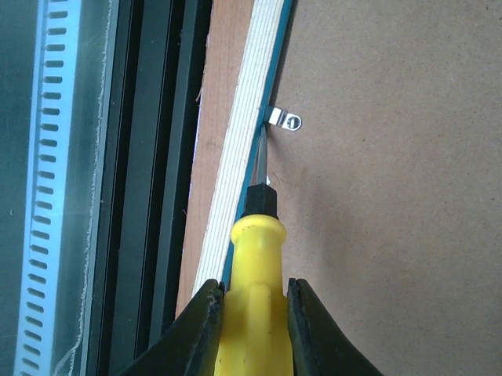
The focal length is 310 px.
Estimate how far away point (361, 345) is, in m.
0.150
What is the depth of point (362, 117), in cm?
14.6
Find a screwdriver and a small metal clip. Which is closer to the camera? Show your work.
Screwdriver: pixel (255, 342), depth ≈ 7.7 cm
Small metal clip: pixel (276, 117), depth ≈ 16.0 cm
Compare the depths: 7.7 < 16.0
Answer: screwdriver
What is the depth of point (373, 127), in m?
0.144
